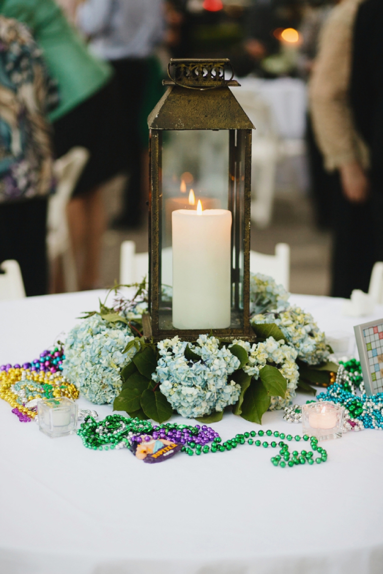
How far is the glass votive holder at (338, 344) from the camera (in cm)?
204.5
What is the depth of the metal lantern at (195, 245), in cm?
179.6
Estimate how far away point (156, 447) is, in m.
1.666
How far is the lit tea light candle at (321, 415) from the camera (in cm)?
172.6
